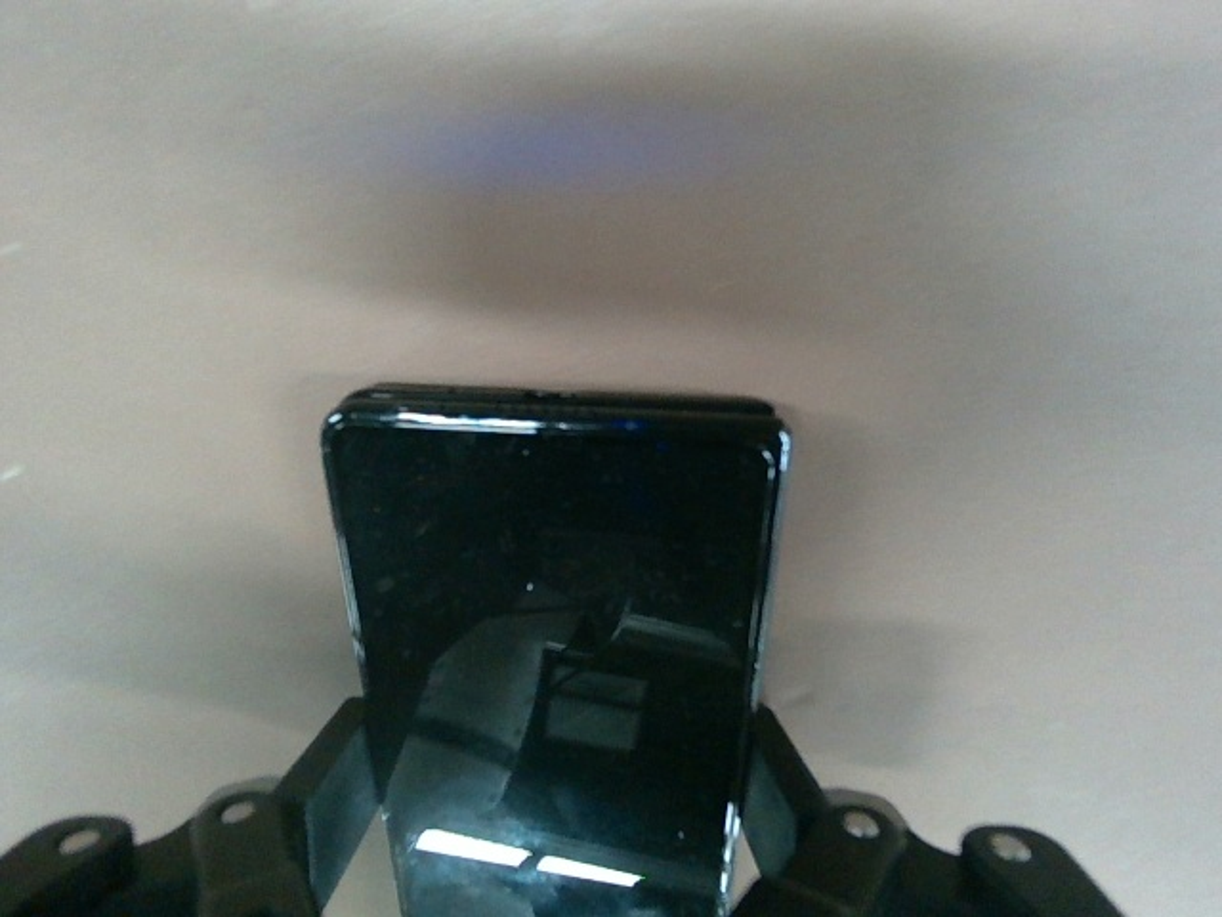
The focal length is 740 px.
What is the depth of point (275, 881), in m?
0.090
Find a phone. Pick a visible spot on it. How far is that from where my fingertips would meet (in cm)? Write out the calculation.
Where the fingertips would meet: pixel (567, 730), depth ≈ 16.4 cm
Phone: pixel (558, 553), depth ≈ 11.9 cm
Ahead = object depth − fingertip depth = 11.9 − 16.4 = -4.5 cm
Right of the fingertips ≈ 0.2 cm
Down from the fingertips ≈ -4.5 cm
Distance = √(ahead² + right² + down²) = √((-4.5)² + 0.2² + (-4.5)²) = 6.4 cm
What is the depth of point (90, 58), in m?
0.102
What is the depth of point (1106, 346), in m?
0.108
